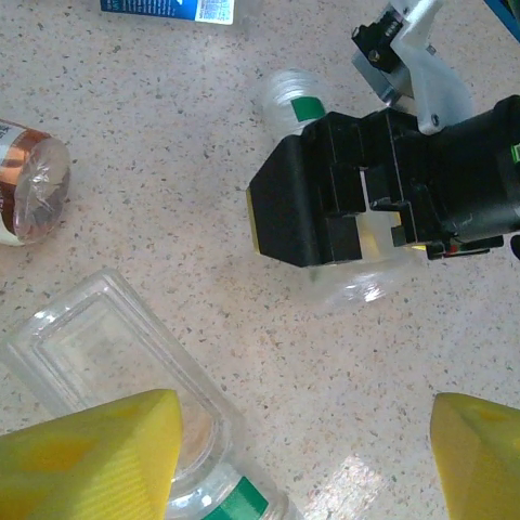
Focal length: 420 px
Seen from the gripper's frame, the fingertips reach the bottle at (11, 172) by moving one hundred twenty-nine millimetres to the left, twenty-four millimetres up and one hundred ten millimetres forward.
